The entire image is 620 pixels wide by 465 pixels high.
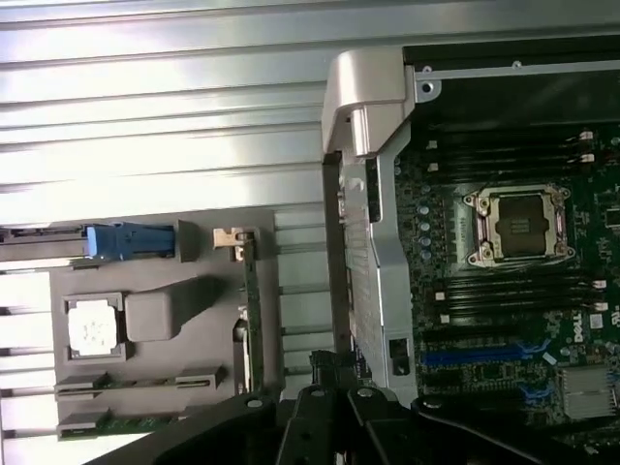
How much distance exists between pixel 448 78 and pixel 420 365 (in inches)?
10.03

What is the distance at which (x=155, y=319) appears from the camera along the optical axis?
0.226 m

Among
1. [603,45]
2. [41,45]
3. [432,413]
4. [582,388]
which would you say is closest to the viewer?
[432,413]

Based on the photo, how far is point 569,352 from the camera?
1.167 feet

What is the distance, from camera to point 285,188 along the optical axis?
1.224 ft

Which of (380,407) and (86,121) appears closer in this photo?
(380,407)

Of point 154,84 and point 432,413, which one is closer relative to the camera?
point 432,413

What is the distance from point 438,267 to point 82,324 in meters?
0.333

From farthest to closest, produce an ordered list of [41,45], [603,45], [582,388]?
1. [41,45]
2. [582,388]
3. [603,45]

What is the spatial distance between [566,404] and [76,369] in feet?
1.520

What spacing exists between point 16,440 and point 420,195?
1.492 feet

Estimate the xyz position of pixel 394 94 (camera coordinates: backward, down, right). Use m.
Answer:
(-0.207, -0.078, 0.047)

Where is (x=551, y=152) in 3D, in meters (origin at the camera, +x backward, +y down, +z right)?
(-0.356, -0.080, 0.229)

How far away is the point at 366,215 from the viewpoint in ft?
0.740

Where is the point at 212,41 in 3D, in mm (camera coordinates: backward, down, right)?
(-373, -193, -95)

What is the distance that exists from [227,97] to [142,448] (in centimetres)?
35.0

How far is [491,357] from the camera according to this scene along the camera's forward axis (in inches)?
13.72

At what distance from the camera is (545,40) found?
21.0cm

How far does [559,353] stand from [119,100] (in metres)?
0.490

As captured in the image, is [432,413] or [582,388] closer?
[432,413]

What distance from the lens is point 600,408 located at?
35.0 cm

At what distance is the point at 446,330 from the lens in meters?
0.354

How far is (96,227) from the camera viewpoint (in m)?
0.208
